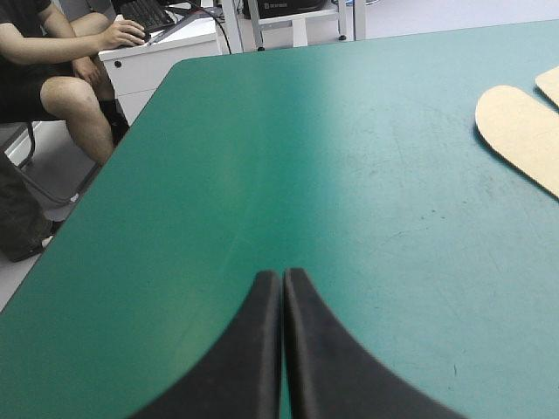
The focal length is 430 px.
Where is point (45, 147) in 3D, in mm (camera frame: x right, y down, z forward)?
(-1166, -205, 2209)

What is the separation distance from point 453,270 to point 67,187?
189.1 centimetres

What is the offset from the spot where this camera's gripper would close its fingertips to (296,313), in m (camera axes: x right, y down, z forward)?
(0.003, -0.005, -0.029)

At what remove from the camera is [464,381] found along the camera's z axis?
265 mm

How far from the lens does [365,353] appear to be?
7.7 cm

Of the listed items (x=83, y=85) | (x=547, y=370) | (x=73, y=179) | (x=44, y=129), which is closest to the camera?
(x=547, y=370)

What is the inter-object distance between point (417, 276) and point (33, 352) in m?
0.294

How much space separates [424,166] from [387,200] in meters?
0.064

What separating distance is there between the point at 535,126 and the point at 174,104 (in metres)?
0.453

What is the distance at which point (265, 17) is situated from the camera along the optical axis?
112.70 inches

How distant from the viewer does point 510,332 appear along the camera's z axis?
28.5 cm

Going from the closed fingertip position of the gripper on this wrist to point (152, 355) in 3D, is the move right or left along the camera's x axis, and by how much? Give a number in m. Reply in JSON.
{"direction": "left", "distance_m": 0.090}

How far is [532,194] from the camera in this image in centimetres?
38.0

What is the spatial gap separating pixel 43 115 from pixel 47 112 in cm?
3.4

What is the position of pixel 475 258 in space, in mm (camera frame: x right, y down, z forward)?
(153, 54, 334)

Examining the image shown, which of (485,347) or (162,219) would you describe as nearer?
(485,347)

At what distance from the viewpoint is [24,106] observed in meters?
1.407

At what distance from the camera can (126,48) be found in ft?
4.614

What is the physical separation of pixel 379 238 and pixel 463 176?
114 millimetres

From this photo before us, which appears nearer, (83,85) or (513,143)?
(513,143)

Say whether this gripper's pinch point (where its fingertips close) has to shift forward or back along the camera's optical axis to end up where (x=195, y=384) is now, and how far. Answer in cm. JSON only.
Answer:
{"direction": "back", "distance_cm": 5.2}

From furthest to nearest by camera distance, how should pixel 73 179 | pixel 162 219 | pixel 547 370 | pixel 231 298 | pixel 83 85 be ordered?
pixel 73 179
pixel 83 85
pixel 162 219
pixel 231 298
pixel 547 370

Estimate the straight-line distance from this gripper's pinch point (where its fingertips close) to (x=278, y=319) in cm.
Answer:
2.7

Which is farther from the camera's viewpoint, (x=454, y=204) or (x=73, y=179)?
(x=73, y=179)

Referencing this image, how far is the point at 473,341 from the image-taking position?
28.3 centimetres

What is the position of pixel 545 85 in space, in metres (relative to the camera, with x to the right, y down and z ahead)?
(0.314, -0.120, 0.510)

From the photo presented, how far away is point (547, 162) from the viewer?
0.409 meters
